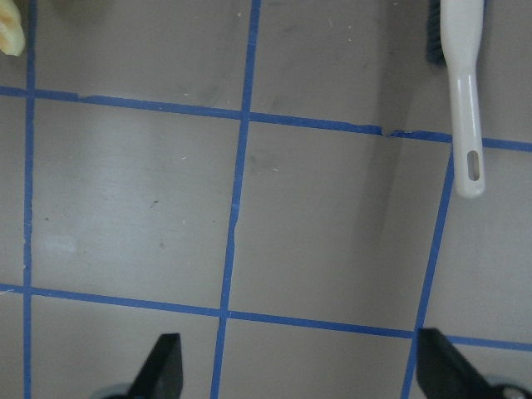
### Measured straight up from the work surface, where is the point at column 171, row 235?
0 centimeters

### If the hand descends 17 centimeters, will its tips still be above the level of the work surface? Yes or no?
yes

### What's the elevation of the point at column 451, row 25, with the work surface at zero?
5 centimeters

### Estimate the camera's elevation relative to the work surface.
44 centimeters

